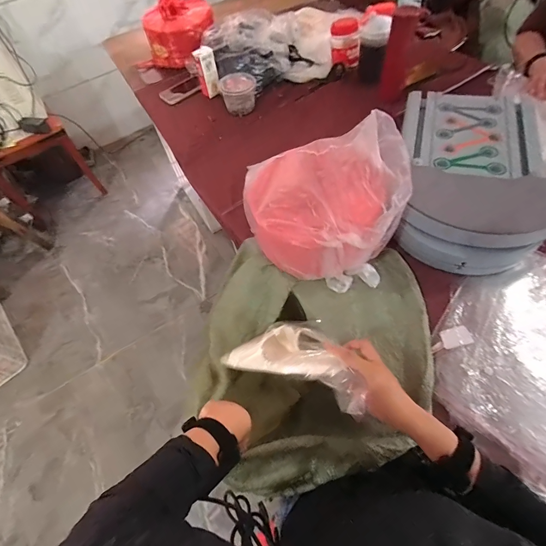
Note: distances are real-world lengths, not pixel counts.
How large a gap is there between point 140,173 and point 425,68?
1427 mm

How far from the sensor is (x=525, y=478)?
0.427 meters

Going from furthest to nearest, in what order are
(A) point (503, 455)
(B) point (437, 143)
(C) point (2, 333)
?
(C) point (2, 333), (B) point (437, 143), (A) point (503, 455)

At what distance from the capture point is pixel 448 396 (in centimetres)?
48.9

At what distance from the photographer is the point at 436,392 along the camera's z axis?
495 millimetres

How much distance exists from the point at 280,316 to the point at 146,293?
35.41 inches

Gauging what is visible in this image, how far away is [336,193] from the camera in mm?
542

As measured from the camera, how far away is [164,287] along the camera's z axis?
134.9 centimetres

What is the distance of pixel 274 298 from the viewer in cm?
64.8

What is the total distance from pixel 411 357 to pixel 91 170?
1.724 meters

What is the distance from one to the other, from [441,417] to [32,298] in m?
1.609

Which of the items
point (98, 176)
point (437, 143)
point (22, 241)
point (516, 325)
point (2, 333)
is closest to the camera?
point (516, 325)

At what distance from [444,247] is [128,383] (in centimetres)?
112.6

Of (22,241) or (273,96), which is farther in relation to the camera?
(22,241)

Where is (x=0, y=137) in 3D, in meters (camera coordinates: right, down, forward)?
(-1.121, -0.556, 1.287)

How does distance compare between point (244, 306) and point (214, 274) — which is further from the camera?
point (214, 274)

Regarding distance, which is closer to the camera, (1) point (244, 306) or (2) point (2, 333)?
(1) point (244, 306)

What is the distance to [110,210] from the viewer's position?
1610 mm

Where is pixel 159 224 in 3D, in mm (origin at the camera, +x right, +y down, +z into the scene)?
(-556, -236, 1528)

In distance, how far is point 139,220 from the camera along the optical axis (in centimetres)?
155.5

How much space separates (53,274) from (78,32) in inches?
47.62

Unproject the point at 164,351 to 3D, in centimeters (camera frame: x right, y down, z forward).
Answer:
(-43.2, 31.4, 122.7)

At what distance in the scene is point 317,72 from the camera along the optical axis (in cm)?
104.1
